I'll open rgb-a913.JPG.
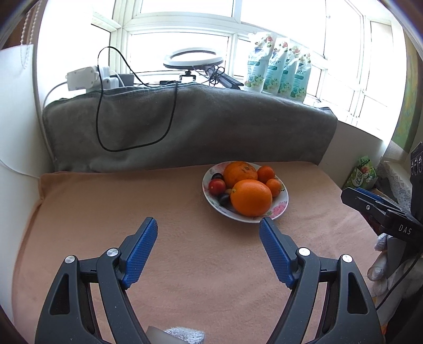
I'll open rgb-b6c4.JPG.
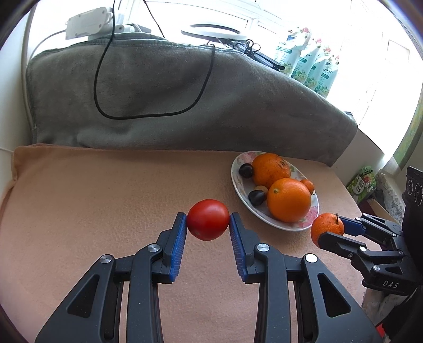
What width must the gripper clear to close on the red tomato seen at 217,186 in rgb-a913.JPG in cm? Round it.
Maybe 3 cm.
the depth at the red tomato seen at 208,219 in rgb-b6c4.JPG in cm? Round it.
Looks like 11 cm.
